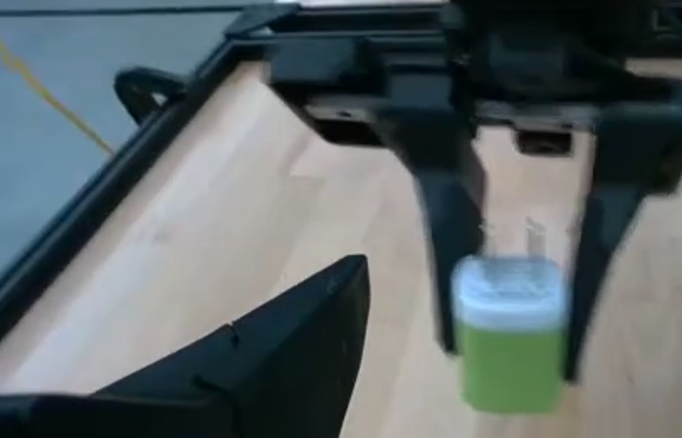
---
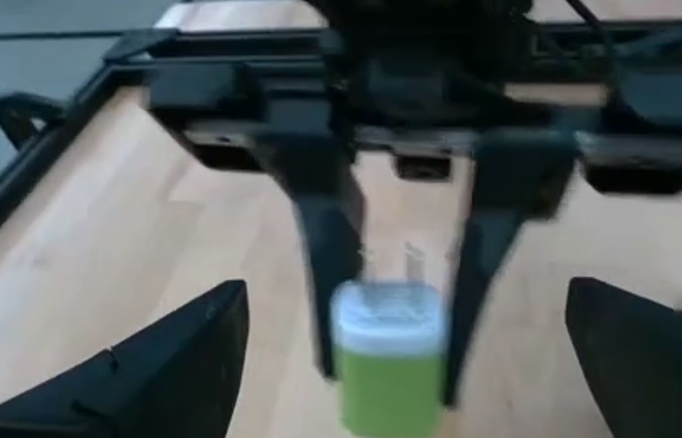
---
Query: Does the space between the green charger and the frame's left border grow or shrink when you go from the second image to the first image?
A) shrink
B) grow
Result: B)
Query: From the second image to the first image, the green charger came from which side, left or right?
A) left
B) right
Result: A)
